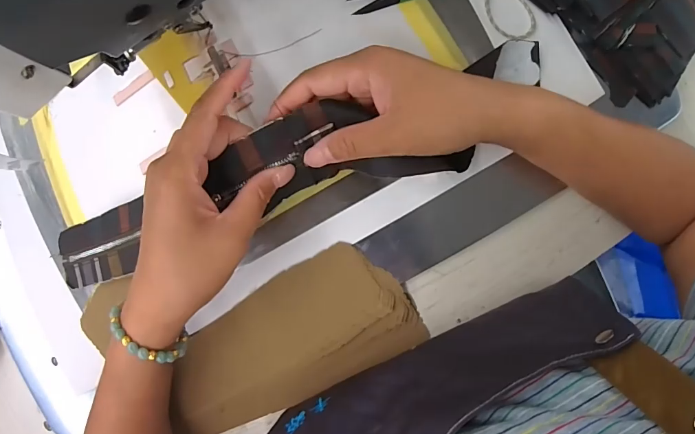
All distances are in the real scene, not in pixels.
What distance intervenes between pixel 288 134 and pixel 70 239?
0.752ft

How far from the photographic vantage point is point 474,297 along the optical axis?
318 millimetres

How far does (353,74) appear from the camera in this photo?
0.239 meters

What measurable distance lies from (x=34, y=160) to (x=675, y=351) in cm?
51.5

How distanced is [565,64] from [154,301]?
35.1cm

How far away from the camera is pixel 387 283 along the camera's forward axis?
1.011ft

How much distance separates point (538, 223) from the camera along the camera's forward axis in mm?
322

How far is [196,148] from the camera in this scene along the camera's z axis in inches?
8.54

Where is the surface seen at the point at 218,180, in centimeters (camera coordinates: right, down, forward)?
(-8.1, -2.3, 25.7)

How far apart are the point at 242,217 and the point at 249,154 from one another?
4.0cm

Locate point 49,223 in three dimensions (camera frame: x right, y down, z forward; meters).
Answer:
(-0.273, 0.007, 0.316)

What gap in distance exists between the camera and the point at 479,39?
0.305 metres

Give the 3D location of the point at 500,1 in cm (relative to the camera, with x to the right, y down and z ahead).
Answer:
(12.4, -18.1, 30.3)

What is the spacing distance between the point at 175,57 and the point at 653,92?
40.0 cm

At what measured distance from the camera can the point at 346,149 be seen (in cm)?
24.8

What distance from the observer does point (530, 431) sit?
178 millimetres

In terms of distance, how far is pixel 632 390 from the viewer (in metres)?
0.169

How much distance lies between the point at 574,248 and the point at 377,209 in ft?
0.559
